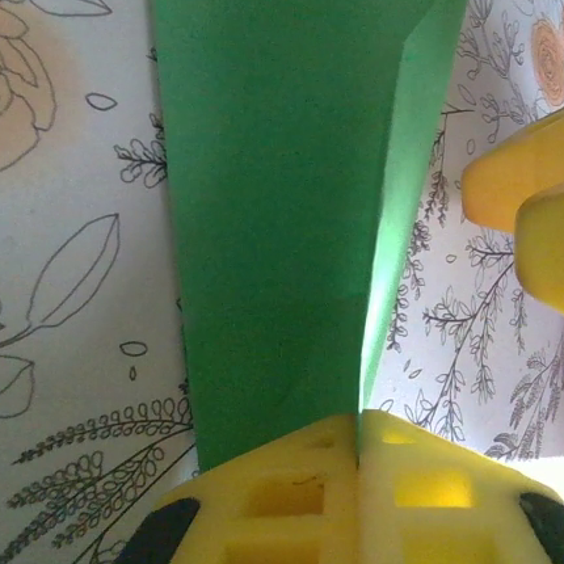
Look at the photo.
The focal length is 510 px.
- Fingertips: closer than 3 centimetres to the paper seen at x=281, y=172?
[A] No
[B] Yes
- A
